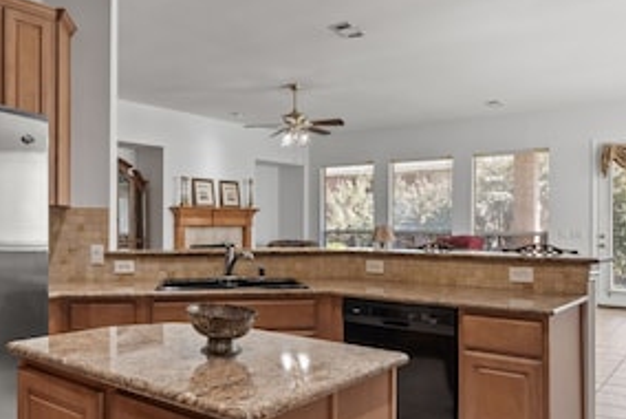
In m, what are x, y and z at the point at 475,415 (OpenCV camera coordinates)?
(0.71, 0.92, 2.76)

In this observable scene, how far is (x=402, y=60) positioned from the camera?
6317 millimetres

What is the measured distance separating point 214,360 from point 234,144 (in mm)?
8439

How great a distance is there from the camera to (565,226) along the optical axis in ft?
29.3

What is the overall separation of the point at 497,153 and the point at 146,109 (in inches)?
206

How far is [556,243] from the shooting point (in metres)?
9.01

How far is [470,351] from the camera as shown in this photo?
2764 mm

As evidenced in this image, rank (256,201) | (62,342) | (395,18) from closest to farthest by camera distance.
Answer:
1. (62,342)
2. (395,18)
3. (256,201)

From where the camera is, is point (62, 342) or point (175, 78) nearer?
point (62, 342)

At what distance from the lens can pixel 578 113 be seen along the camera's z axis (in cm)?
886

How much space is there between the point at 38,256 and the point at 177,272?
3.81 feet

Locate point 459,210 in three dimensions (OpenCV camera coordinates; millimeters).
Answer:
(2255, 29, 9828)

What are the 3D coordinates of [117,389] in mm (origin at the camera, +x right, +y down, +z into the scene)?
(-471, 431, 1410)

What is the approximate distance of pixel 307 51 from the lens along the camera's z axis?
5957mm

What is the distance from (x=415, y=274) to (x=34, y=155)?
2191mm

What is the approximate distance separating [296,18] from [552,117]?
5.37m

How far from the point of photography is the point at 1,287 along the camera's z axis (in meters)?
2.45

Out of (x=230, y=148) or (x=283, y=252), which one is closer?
(x=283, y=252)

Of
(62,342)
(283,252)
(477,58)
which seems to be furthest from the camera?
(477,58)

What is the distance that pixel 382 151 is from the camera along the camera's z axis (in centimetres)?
1055

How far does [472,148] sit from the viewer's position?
9728 millimetres

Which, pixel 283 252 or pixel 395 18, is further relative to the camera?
pixel 395 18

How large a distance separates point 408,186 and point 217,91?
416 centimetres
